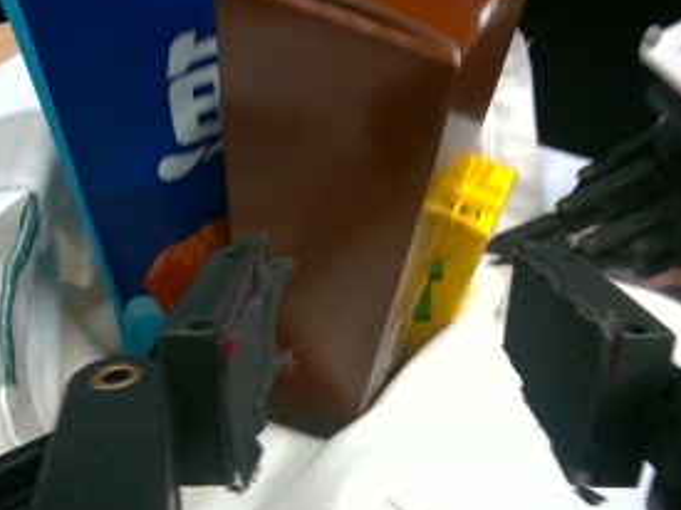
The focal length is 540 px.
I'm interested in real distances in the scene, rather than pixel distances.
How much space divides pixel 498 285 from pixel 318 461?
12.1 centimetres

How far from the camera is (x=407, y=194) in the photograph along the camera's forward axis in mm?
118

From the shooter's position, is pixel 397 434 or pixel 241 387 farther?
pixel 397 434

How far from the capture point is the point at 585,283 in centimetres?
8.8

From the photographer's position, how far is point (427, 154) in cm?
11.0

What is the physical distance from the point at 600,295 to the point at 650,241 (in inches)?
7.22

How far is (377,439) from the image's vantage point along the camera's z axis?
17.1 centimetres

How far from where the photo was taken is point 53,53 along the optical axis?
0.107m

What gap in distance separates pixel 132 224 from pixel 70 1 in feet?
0.197

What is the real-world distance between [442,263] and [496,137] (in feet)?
0.443

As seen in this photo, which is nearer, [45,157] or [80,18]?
[80,18]

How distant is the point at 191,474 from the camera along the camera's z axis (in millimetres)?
78

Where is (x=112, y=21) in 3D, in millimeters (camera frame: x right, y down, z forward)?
(-49, -50, 115)

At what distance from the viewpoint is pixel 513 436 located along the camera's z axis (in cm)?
18.8

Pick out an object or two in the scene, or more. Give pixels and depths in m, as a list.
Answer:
- brown carton (350, 154): 0.117 m

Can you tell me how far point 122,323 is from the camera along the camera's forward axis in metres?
0.170

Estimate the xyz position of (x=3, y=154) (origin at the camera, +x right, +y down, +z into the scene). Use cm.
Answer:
(-8.3, -2.5, 13.2)

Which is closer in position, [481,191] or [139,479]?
[139,479]
